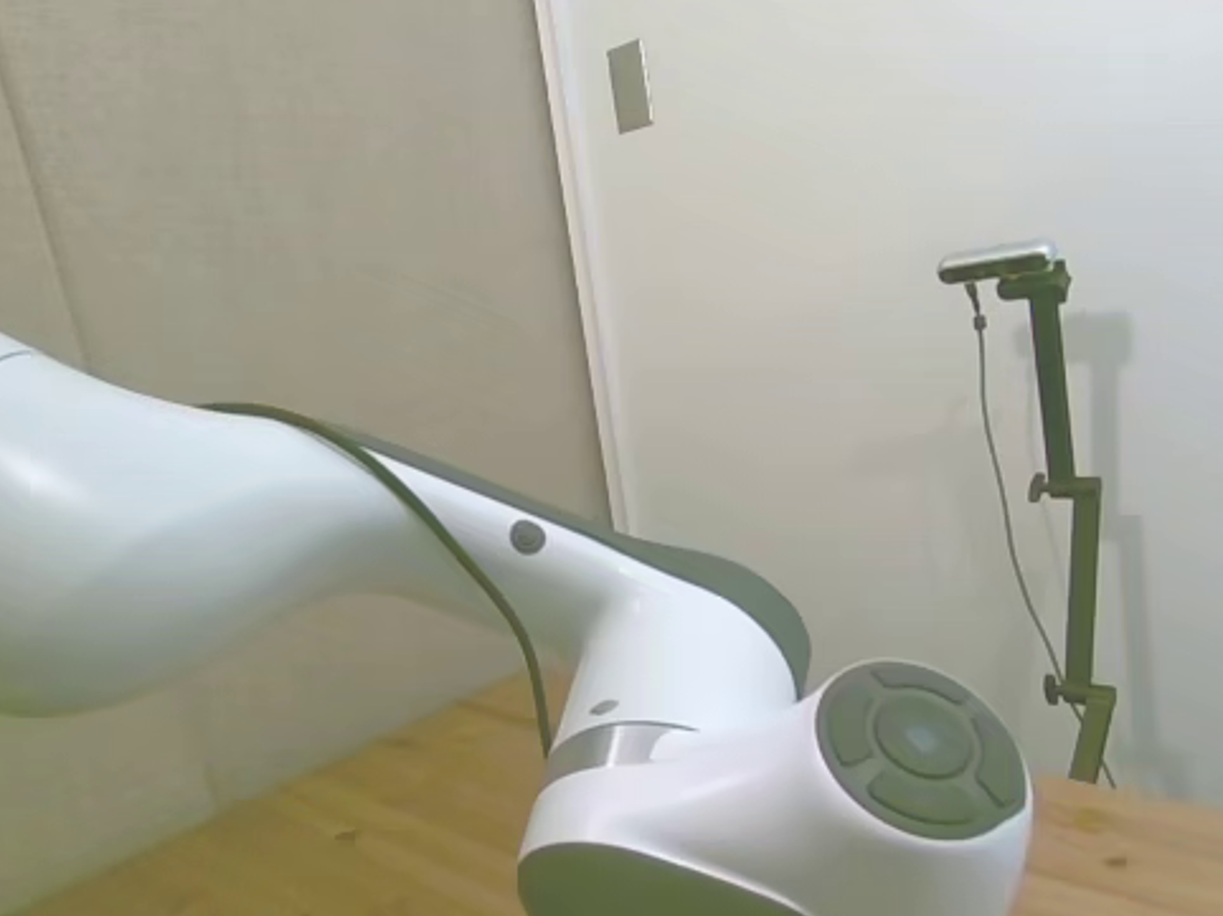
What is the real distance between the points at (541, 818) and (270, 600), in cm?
12.1
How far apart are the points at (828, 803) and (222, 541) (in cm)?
20.6
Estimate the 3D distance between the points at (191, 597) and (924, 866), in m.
0.239
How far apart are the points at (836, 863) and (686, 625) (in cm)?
11.8
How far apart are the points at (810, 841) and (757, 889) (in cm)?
2.7
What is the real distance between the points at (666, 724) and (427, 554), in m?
0.117
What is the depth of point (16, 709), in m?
0.300
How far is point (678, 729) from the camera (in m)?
0.353
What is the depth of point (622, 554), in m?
0.417
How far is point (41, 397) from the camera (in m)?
0.296
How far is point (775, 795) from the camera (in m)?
0.317
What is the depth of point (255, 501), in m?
0.325
